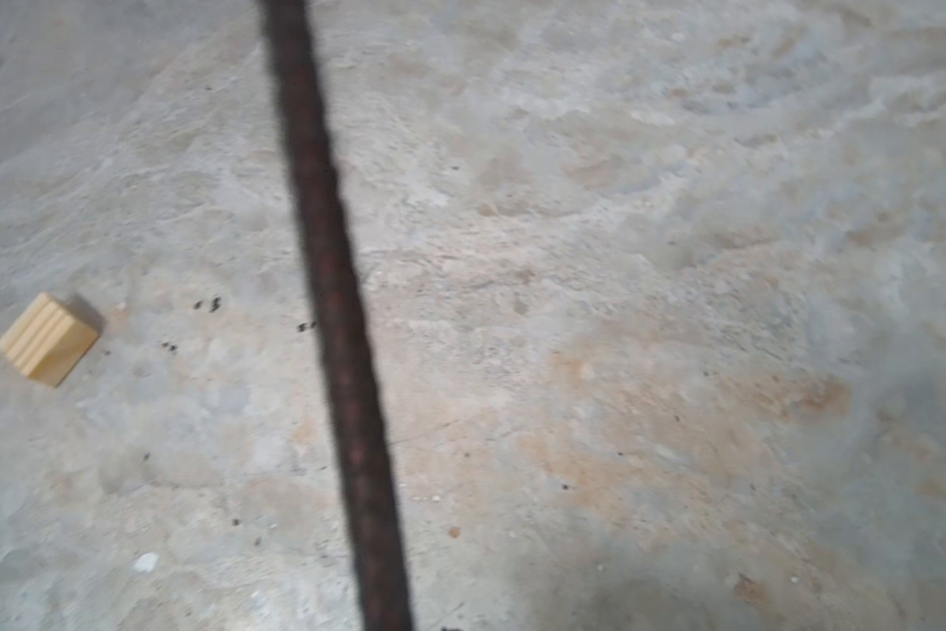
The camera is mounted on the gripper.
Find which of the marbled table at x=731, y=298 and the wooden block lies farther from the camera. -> The wooden block
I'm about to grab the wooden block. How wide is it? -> 0.03 m
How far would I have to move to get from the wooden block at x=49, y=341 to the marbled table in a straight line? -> 0.28 m
